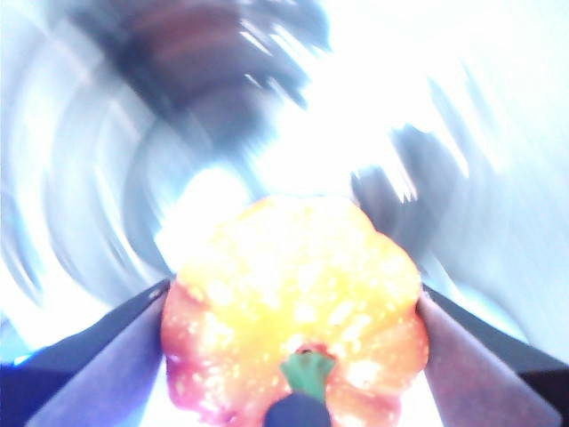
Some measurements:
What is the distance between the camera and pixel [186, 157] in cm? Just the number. 32.9
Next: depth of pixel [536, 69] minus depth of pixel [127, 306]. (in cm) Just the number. 23.7
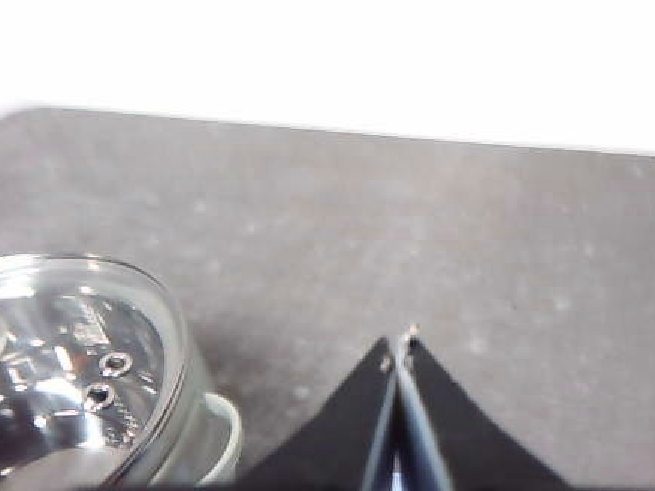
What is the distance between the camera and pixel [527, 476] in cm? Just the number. 8.0
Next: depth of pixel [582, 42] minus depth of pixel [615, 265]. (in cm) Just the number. 10.7
